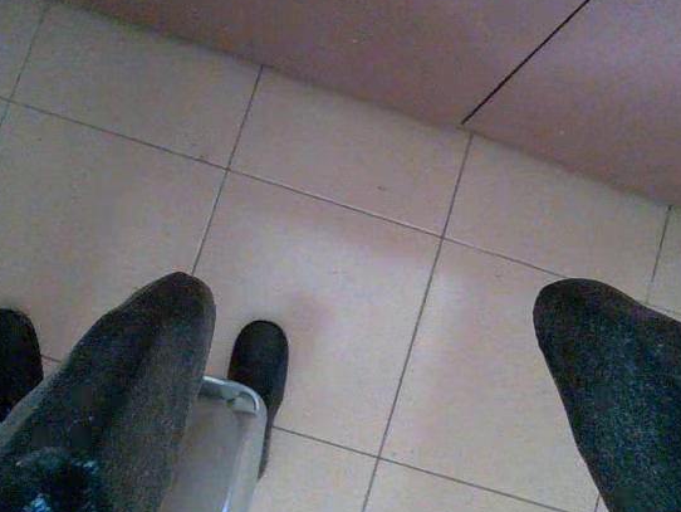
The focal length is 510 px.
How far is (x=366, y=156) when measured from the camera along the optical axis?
2.247ft

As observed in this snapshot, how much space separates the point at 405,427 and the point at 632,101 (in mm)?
456

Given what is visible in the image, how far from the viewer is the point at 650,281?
27.75 inches

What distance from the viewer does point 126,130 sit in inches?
26.16

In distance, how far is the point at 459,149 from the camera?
27.33 inches

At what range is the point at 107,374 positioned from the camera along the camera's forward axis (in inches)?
2.51

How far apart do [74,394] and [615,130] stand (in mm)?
593

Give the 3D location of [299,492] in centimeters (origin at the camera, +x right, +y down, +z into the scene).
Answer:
(-5.3, 30.5, 64.6)

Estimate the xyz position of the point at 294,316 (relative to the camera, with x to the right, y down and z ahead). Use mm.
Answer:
(-61, 79, 662)

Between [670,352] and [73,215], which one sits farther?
[73,215]

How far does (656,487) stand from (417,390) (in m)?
0.621

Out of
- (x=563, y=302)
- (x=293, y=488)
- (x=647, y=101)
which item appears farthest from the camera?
(x=293, y=488)

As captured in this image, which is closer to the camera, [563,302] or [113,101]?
[563,302]

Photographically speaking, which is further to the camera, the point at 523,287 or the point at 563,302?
the point at 523,287

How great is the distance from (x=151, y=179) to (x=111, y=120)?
97 mm

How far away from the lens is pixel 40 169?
65.3 cm

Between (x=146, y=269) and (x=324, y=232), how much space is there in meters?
0.238

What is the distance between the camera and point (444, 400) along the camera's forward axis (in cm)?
67.1

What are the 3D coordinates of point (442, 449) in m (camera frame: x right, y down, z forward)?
(0.135, 0.256, 0.665)

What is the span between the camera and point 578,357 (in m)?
0.085

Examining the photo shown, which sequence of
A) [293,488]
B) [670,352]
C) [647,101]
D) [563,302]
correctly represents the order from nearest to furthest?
[670,352] → [563,302] → [647,101] → [293,488]

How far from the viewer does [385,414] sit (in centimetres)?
66.0

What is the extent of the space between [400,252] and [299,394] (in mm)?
229
